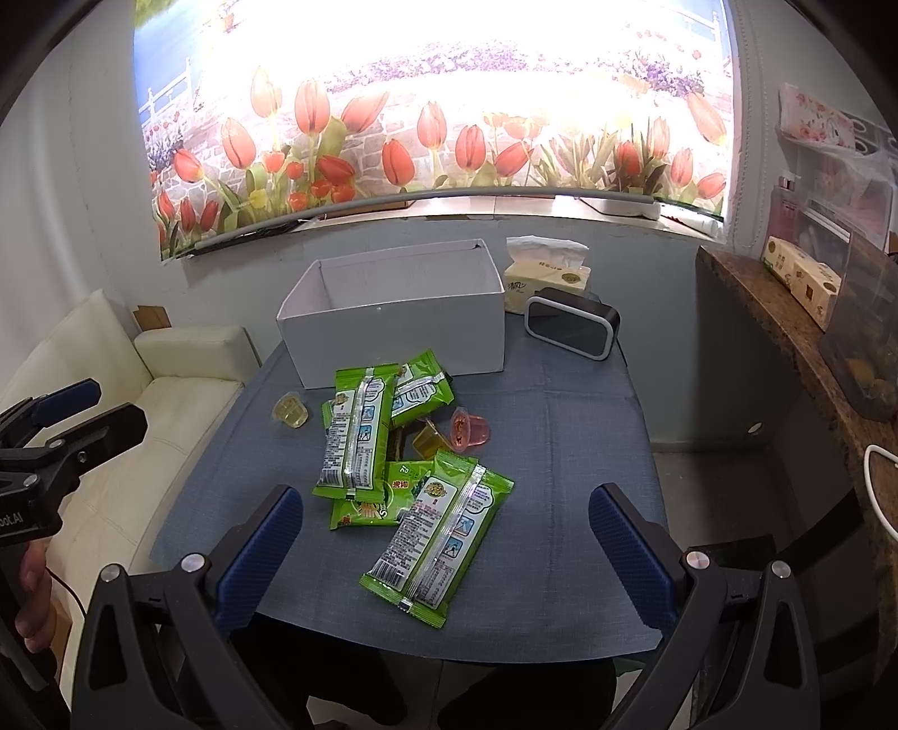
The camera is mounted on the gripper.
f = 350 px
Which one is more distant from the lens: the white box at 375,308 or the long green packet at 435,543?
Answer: the white box
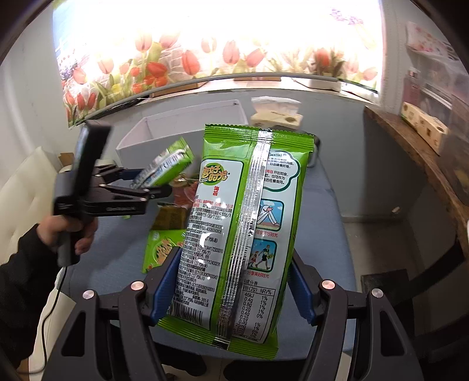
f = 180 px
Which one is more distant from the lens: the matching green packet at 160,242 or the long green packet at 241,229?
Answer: the matching green packet
